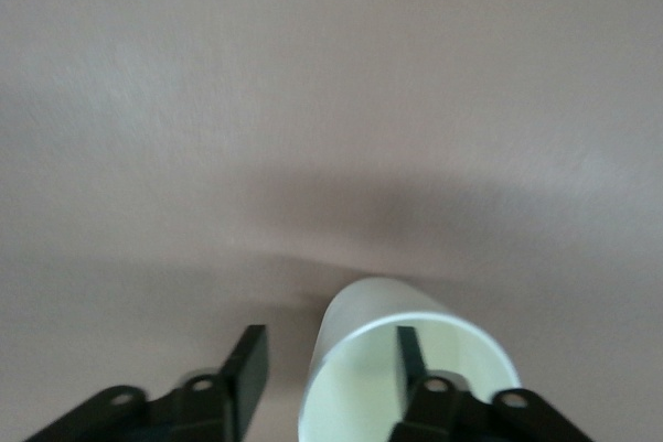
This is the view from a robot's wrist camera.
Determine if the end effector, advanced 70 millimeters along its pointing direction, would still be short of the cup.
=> no
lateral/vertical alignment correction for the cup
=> right 8 millimeters / down 38 millimeters
